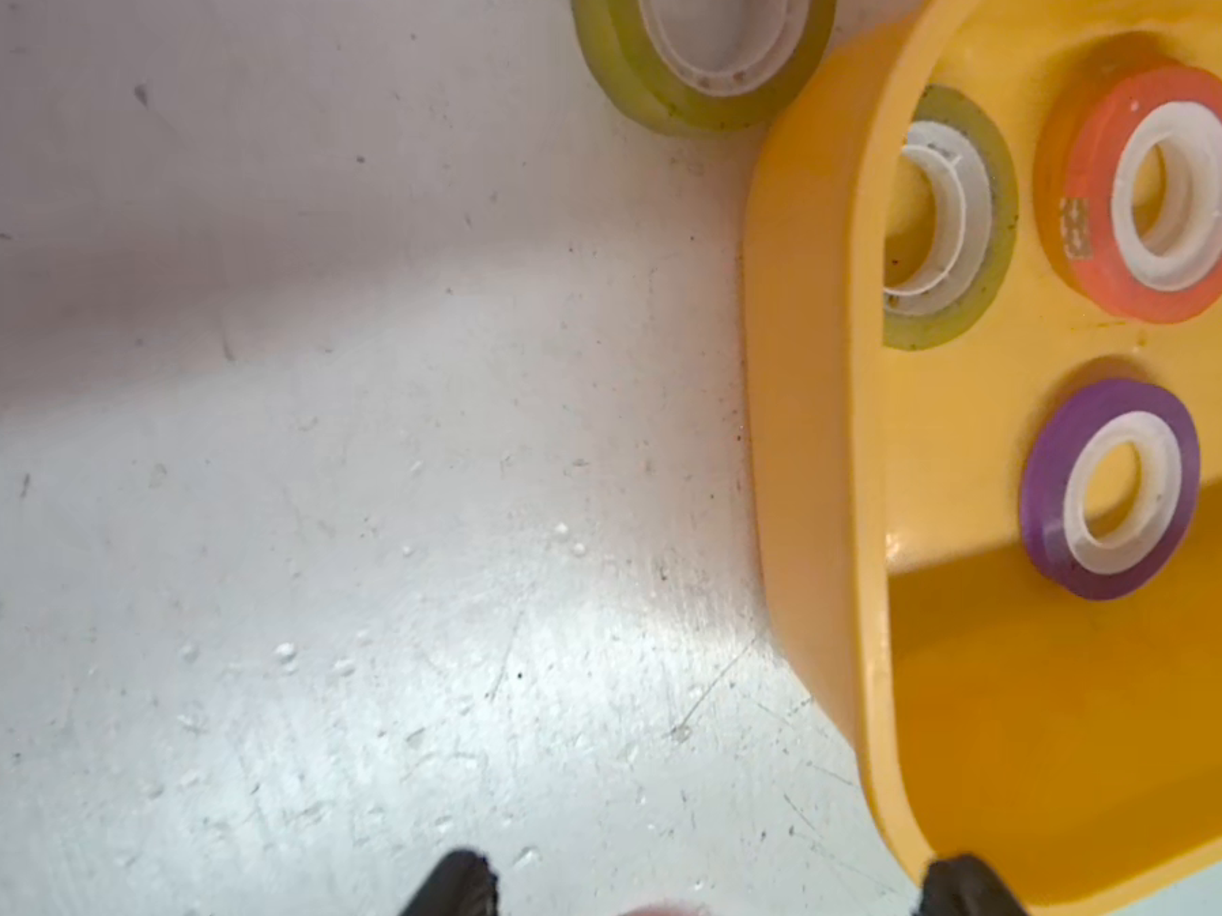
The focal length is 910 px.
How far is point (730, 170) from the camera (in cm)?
18.3
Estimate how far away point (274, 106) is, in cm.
14.6
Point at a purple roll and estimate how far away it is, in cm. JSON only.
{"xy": [1113, 413], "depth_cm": 22.8}
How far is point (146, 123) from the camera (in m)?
0.14
